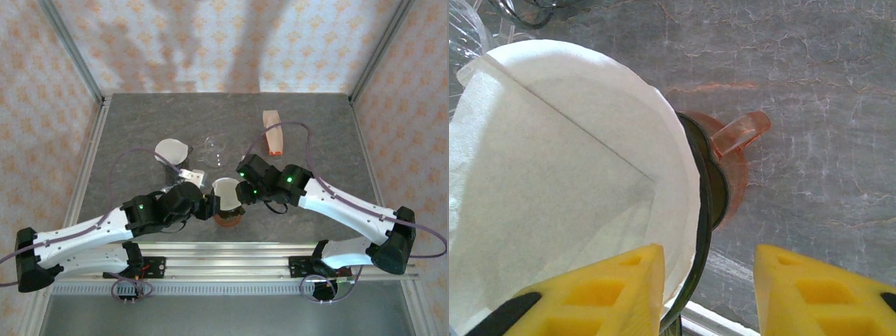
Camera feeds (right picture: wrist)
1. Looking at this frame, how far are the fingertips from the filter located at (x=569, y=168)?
7.7 cm
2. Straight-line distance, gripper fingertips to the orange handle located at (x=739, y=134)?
10.9 cm
